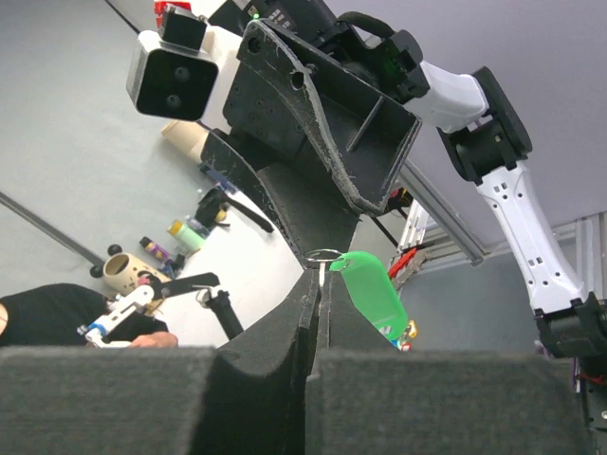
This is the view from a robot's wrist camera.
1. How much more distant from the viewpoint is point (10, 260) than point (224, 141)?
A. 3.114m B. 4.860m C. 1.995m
C
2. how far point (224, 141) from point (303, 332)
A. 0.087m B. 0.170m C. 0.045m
B
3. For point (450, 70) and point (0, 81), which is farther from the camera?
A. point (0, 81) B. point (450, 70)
A
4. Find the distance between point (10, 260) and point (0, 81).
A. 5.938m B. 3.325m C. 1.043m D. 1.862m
C
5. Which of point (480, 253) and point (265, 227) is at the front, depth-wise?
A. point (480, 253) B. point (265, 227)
A
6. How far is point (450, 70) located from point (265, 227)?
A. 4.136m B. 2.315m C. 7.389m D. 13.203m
B
